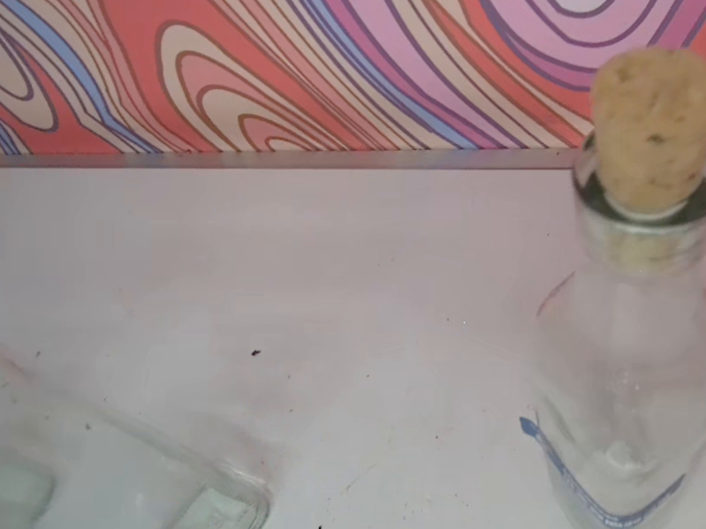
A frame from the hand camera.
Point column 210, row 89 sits 54.0 cm from the camera.
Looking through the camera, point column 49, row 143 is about 65.4 cm away.
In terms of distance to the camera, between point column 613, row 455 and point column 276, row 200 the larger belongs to point column 276, row 200.
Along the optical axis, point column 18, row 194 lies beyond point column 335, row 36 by 15.7 cm.
